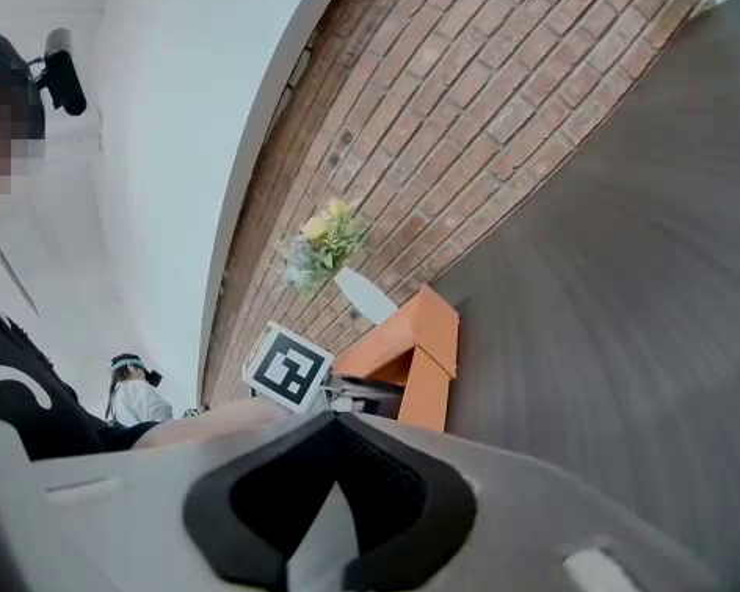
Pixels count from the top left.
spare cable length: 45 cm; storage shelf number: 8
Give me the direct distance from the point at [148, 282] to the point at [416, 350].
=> My estimate is 1919 millimeters.
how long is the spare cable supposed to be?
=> the spare cable is listed as 45 cm long.
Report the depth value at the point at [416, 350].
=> I'd say 275 millimeters.
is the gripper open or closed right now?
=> it looks closed, with the tips together or nearly so.
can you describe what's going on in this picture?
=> it's a tilted wide-angle view from a gripper, with a brick wall, a dark grey surface and an orange object in the middle. a white vase of yellow and pale blue flowers stands near the wall, next to a black and white square marker. people wearing head-mounted gear are partly visible on the left.
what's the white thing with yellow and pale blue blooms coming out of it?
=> it's a white vase holding a bunch of flowers.
